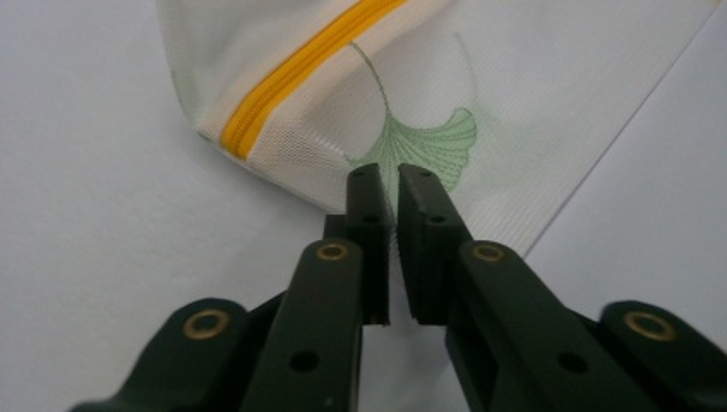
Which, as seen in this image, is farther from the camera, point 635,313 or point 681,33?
point 681,33

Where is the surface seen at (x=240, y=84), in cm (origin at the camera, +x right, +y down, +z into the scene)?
(-3.9, -3.9, 12.0)

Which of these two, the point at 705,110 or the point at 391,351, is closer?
the point at 391,351

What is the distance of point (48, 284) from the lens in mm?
115

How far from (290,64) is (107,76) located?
7.4 cm

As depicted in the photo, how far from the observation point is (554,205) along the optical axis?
0.12 metres

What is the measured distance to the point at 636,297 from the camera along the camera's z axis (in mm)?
111

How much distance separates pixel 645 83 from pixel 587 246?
6.7cm

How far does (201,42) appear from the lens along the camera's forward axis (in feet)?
0.41

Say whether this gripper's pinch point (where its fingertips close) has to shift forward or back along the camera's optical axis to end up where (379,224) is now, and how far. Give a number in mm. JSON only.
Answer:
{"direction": "back", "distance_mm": 30}

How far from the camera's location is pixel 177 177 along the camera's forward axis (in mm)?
126

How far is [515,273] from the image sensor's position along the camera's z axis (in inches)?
2.70

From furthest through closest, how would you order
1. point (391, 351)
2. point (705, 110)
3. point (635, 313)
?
point (705, 110), point (391, 351), point (635, 313)

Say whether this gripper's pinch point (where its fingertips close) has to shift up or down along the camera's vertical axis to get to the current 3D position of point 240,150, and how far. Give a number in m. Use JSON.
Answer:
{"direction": "up", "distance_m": 0.023}

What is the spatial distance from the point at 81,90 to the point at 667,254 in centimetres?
20.9

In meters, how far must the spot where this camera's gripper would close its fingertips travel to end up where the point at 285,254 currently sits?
0.04

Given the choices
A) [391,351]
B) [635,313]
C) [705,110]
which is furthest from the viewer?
[705,110]

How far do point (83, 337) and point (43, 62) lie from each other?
106 mm

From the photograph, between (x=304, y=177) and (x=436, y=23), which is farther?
(x=436, y=23)

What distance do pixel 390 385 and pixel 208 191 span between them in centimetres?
8.4

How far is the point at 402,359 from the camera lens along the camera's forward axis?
0.353 feet

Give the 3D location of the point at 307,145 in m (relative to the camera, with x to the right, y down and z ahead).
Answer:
(-0.016, -0.018, 0.111)

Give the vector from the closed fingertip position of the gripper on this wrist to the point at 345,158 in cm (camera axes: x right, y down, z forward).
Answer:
(-1.6, -2.1, 0.3)

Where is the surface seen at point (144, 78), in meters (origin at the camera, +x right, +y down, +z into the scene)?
(-0.081, -0.047, 0.137)

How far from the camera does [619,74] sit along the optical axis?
13.3cm

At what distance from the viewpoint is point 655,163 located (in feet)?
0.41

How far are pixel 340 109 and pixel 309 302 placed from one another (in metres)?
0.08
